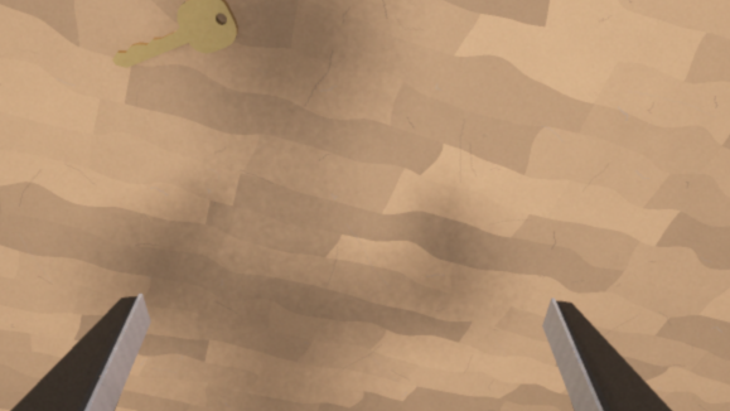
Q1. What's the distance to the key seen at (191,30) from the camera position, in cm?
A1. 18.3 centimeters

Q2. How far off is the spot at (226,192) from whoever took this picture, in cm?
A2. 22.5 centimeters

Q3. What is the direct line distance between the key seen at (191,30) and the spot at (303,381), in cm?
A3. 19.8 centimeters

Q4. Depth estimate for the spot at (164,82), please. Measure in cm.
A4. 19.7 centimeters

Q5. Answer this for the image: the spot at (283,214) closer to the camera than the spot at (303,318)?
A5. Yep

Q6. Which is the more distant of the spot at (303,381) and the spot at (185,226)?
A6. The spot at (303,381)

